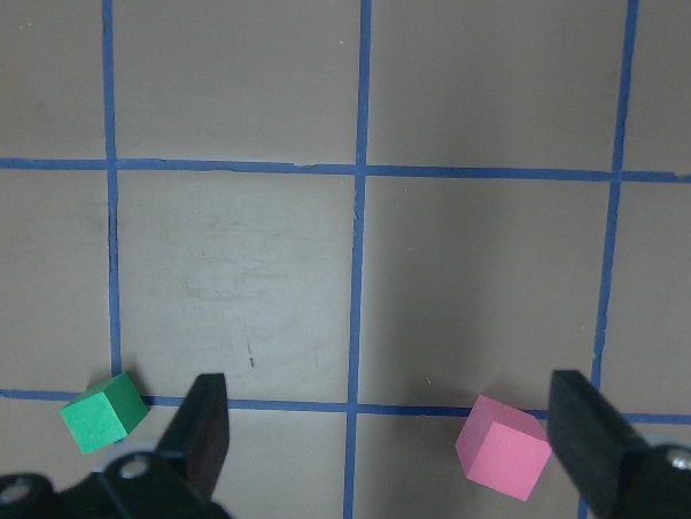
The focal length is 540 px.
Under 300 millimetres from the camera, the surface at (381, 231)?
[A] No
[B] Yes
A
What depth would a depth sensor at the camera report for the surface at (357, 24)?
[A] 876 millimetres
[B] 486 millimetres
B
What's the distance to the surface at (411, 504) from the camera position?
[A] 781 millimetres
[B] 555 millimetres
B
Does the surface at (689, 345) lie beyond 400 millimetres of the camera?
[A] Yes
[B] No
A
Now find how far the surface at (375, 227) is from the surface at (472, 268).
[A] 101 millimetres
[B] 227 millimetres
[C] 151 millimetres
A
Tell me the distance from the camera to the surface at (472, 268).
[A] 189 millimetres
[B] 312 millimetres
[C] 114 millimetres
[D] 516 millimetres
D
distance camera the surface at (375, 227)
[A] 514 millimetres
[B] 980 millimetres
A
